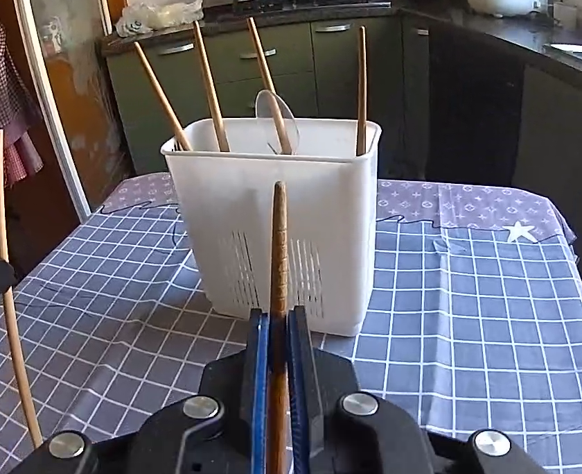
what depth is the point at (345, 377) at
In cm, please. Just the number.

9.6

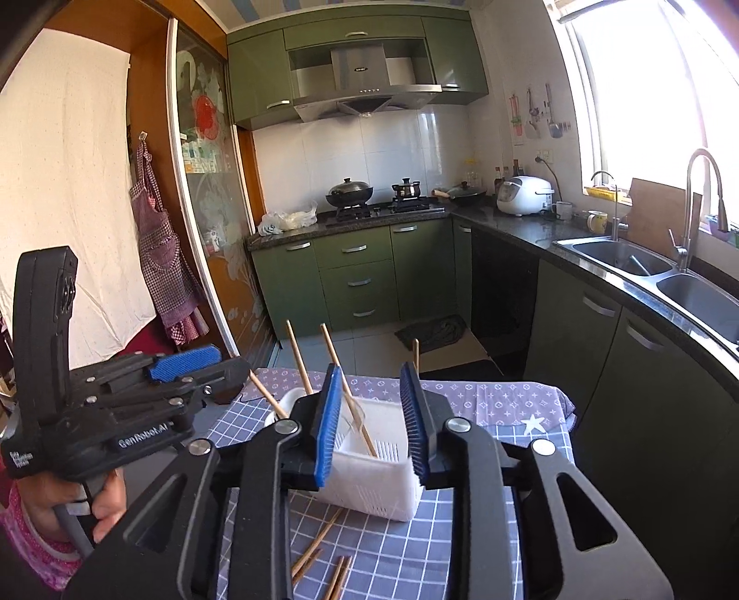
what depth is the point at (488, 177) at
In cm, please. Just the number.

176.3

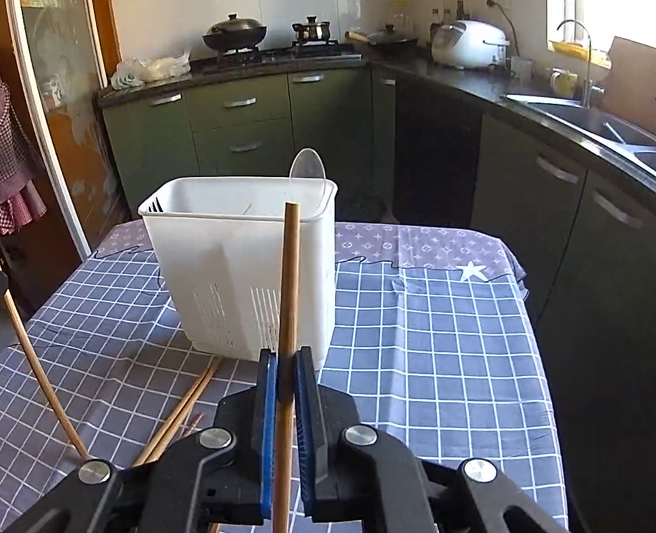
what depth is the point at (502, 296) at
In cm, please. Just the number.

40.7

